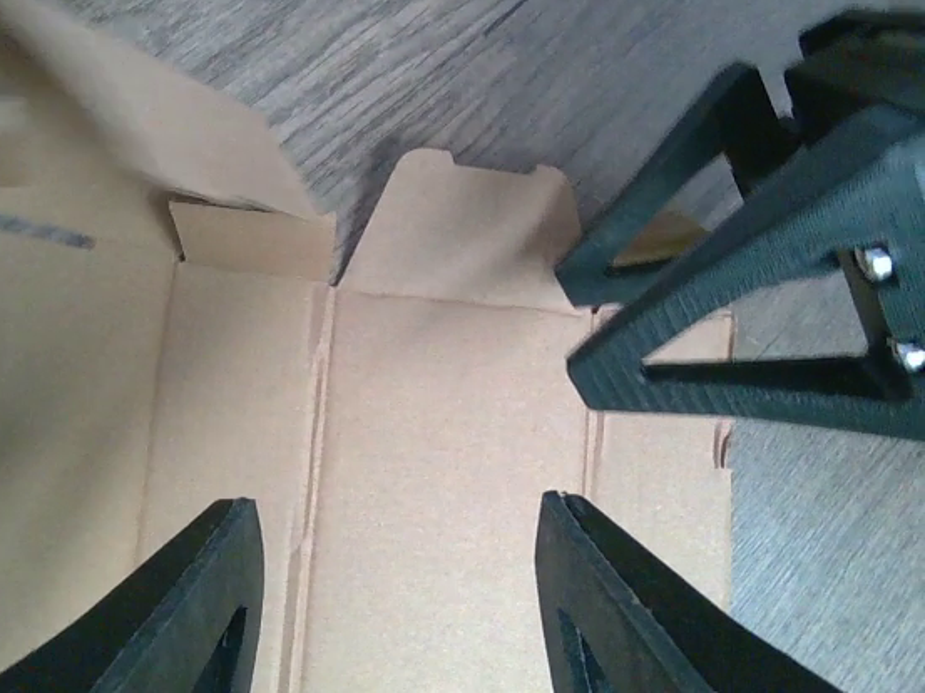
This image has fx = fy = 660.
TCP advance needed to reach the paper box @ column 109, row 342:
11 cm
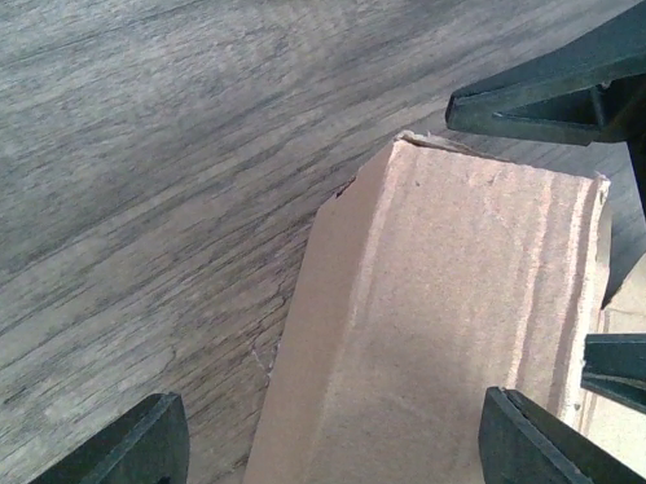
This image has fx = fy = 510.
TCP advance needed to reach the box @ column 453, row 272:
2 cm
